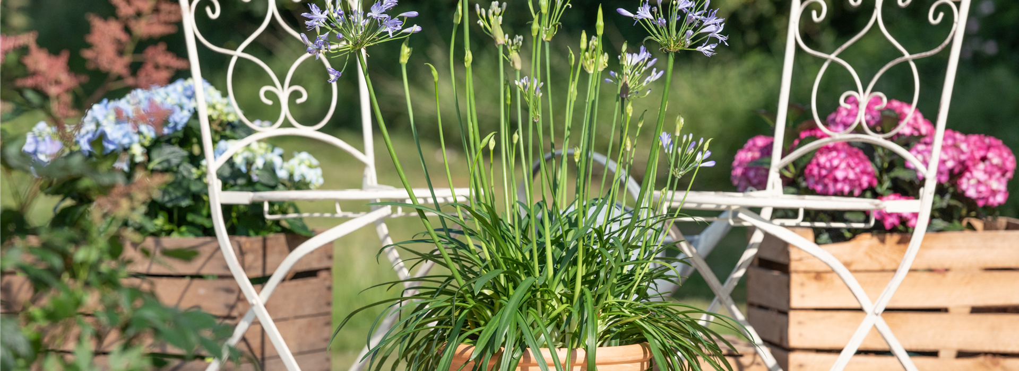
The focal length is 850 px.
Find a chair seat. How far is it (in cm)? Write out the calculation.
Location: (785, 201)
Endpoints: (654, 197), (919, 205)
Size in pixels = sqrt((919 - 654)**2 + (205 - 197)**2) = 265 px
True size ~ 47.0 cm
Distance from the camera = focal length * true size / size in pixels = 850 * 47.0 / 265 = 150.8 cm
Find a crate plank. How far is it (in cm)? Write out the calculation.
Location: (213, 258)
Endpoints: (126, 256), (331, 254)
Size in pixels = sqrt((331 - 126)**2 + (256 - 254)**2) = 205 px
True size ~ 46.0 cm
Distance from the camera = focal length * true size / size in pixels = 850 * 46.0 / 205 = 190.7 cm
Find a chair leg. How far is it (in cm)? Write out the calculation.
Location: (740, 267)
Endpoints: (707, 318), (762, 232)
Size in pixels = sqrt((762 - 707)**2 + (318 - 232)**2) = 102 px
True size ~ 20.7 cm
Distance from the camera = focal length * true size / size in pixels = 850 * 20.7 / 102 = 172.5 cm
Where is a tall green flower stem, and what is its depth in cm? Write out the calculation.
Location: (403, 174)
Endpoints: (357, 52), (459, 284)
Size in pixels = sqrt((459 - 357)**2 + (284 - 52)**2) = 253 px
True size ~ 34.0 cm
Distance from the camera = focal length * true size / size in pixels = 850 * 34.0 / 253 = 114.2 cm
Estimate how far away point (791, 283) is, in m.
1.866
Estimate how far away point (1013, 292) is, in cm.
187.9
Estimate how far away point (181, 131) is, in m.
2.058
